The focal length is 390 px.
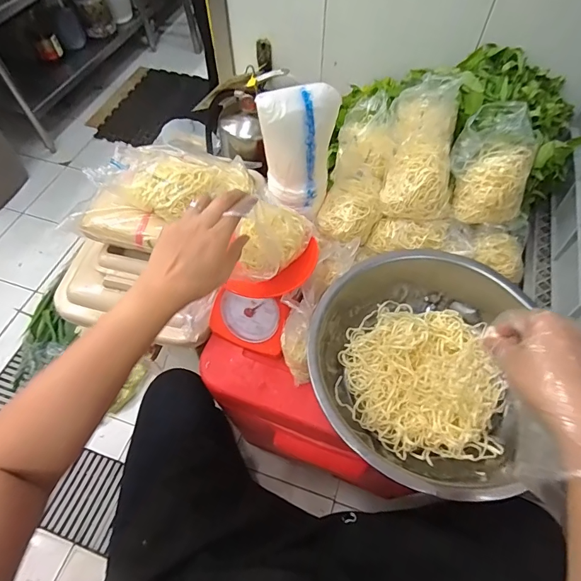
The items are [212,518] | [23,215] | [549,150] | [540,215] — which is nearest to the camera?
[212,518]

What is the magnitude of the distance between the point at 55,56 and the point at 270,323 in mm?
2019

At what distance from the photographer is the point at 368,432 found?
1.900ft

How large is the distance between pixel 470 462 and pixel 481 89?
1.983 ft

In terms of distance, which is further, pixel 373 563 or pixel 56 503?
pixel 56 503

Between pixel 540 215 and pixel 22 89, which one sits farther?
pixel 22 89

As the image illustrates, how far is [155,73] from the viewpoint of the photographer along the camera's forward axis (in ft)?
7.06

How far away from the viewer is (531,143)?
2.015ft

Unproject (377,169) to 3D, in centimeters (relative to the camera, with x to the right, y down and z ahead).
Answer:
(15.3, -21.3, 68.1)

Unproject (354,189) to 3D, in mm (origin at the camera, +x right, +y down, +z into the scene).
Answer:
(112, -175, 674)

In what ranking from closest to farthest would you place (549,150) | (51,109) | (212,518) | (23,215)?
(212,518)
(549,150)
(23,215)
(51,109)

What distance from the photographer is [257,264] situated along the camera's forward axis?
20.98 inches

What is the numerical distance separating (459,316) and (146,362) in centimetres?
93.9

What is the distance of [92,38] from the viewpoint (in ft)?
6.41

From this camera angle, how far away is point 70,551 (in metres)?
1.01

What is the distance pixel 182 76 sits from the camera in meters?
2.15

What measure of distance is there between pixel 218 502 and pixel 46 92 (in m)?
2.16

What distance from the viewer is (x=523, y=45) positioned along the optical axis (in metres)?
0.71

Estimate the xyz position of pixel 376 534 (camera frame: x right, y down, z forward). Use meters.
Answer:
(0.136, 0.386, 0.610)

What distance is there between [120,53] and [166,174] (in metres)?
2.01

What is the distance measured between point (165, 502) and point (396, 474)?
0.33 metres

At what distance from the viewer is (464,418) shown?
563mm

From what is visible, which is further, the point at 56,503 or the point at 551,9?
the point at 56,503
